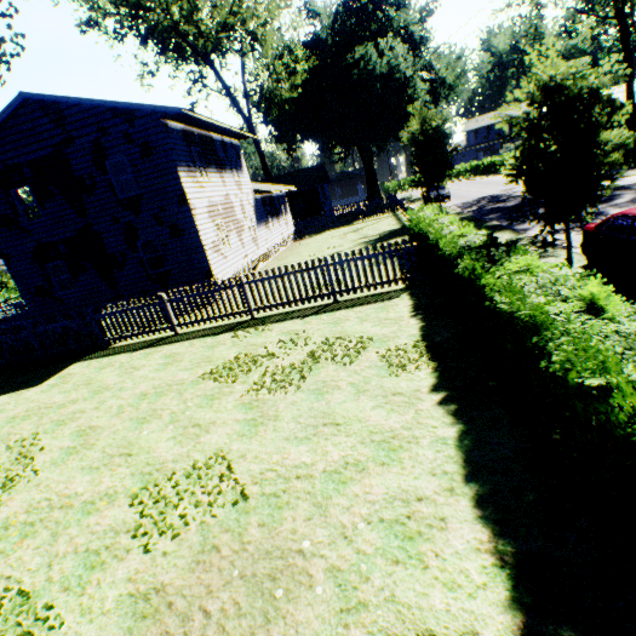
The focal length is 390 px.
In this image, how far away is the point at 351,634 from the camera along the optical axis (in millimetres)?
3443

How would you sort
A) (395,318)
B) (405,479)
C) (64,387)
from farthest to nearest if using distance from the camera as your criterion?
1. (64,387)
2. (395,318)
3. (405,479)

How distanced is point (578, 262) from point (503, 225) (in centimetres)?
828

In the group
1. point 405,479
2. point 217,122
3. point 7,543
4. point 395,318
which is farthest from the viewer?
point 217,122

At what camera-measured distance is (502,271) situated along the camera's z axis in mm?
6434

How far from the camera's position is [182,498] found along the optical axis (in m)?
5.75

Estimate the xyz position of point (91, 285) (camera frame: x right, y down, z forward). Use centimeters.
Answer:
(-1106, -159, 1927)

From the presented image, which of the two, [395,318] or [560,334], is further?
[395,318]

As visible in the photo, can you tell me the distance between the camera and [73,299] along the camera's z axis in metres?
19.7

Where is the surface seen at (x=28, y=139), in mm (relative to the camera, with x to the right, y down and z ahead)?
(-12602, -7751, 17278)

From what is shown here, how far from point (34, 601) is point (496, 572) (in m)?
5.28

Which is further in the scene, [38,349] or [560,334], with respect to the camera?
[38,349]

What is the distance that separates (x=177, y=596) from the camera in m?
4.26

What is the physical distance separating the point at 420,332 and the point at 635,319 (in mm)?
5457

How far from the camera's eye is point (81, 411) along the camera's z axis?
394 inches

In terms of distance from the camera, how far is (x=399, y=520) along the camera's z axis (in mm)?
4441

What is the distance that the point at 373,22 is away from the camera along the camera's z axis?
49.9 metres

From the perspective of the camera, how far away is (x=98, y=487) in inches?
260

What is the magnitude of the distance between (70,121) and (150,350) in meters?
11.0

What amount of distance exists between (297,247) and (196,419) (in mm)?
24576

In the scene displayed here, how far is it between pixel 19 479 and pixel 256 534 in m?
5.67

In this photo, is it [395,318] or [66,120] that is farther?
[66,120]

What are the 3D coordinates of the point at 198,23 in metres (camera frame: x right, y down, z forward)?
(-9.06, -22.27, 29.71)
